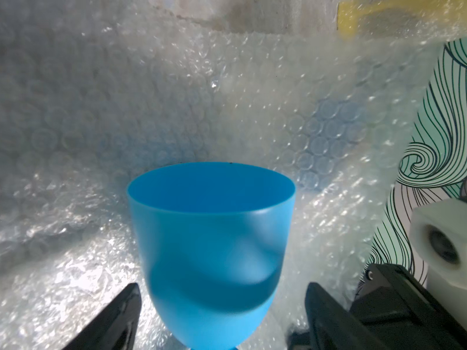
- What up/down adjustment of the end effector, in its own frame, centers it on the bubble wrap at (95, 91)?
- Up by 8.0 centimeters.
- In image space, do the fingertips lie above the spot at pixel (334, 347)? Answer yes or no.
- Yes.
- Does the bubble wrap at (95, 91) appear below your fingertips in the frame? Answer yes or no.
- No.
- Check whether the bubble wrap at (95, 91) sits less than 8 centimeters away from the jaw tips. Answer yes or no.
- No.
